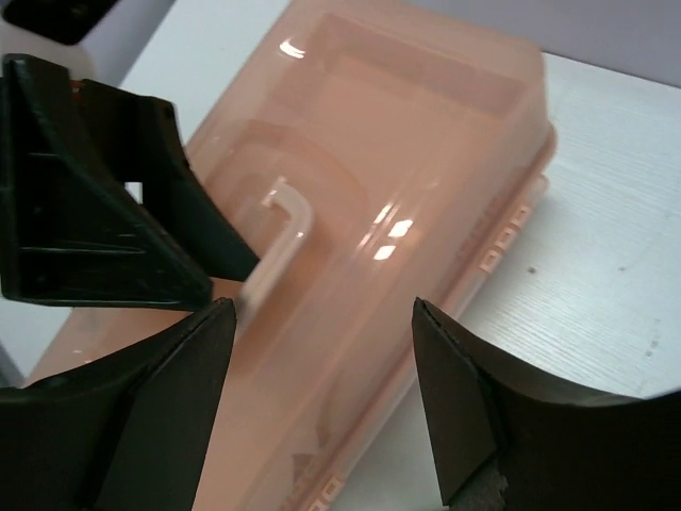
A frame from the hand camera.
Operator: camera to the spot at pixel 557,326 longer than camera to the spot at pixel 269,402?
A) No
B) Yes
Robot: B
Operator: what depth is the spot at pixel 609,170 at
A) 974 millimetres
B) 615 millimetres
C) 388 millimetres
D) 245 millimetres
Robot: C
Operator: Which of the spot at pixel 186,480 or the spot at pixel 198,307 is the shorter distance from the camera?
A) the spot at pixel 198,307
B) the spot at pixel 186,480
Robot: B
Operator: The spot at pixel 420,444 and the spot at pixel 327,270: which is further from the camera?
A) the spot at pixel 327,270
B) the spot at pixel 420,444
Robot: B
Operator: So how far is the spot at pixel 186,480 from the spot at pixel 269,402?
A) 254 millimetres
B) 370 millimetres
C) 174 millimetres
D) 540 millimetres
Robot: C
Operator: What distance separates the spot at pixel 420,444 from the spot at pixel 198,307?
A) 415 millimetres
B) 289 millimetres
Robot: B
